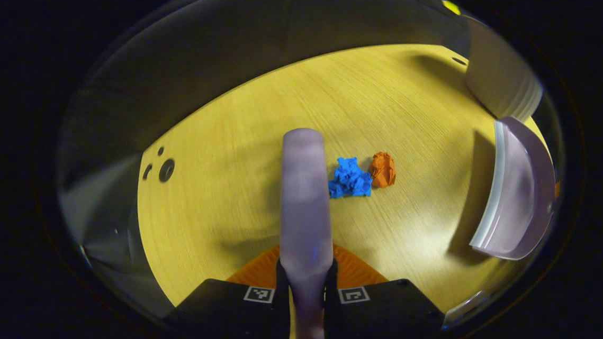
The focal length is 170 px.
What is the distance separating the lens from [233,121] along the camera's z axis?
0.247 metres

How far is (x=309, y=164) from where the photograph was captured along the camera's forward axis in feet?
0.422

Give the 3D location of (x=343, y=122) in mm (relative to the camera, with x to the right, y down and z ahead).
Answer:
(53, -67, 202)

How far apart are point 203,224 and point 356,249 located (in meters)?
0.185

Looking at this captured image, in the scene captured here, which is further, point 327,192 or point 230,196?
point 230,196

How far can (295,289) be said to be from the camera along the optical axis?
88mm

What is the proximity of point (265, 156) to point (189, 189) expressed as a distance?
0.441 feet

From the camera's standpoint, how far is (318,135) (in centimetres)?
14.6

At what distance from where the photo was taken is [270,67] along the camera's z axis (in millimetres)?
278

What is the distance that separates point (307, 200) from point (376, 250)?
3.84 inches

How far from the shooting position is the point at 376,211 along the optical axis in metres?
0.152

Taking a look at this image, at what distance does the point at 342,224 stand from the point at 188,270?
227mm

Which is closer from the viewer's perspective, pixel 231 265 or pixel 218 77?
pixel 231 265

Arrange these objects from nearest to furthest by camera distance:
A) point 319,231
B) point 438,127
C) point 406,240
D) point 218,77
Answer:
point 319,231, point 406,240, point 438,127, point 218,77

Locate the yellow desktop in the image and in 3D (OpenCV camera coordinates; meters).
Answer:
[231, 203], at (-0.085, 0.047, 0.188)

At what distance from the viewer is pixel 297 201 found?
0.116 meters

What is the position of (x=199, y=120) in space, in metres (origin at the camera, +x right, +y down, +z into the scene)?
(-0.199, -0.107, 0.275)

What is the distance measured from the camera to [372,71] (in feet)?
0.778
